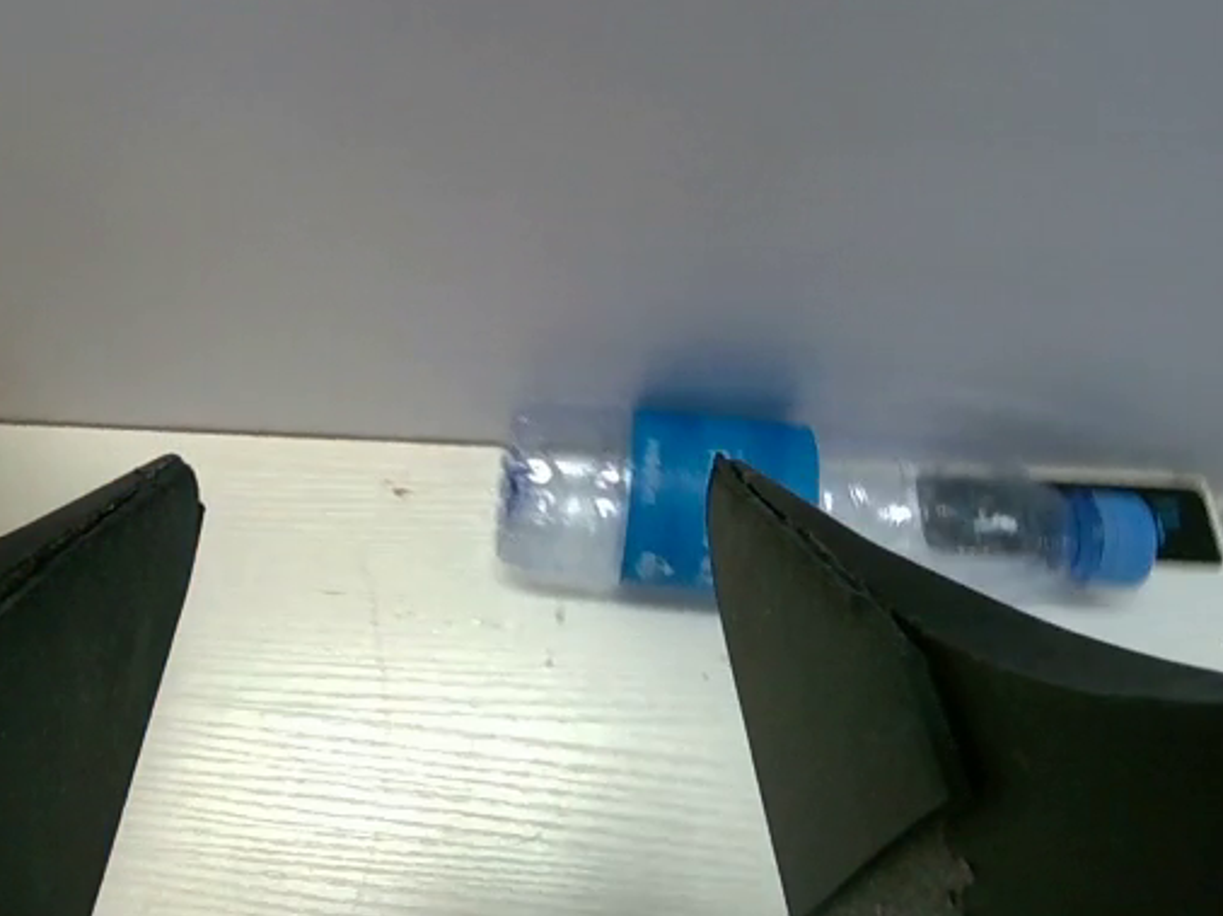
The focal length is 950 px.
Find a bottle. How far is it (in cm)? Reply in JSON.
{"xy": [600, 484], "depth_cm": 32.9}
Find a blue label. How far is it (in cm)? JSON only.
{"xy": [675, 448], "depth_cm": 32.8}
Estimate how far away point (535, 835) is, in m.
0.328
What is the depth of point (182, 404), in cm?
38.3
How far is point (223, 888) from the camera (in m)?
0.325
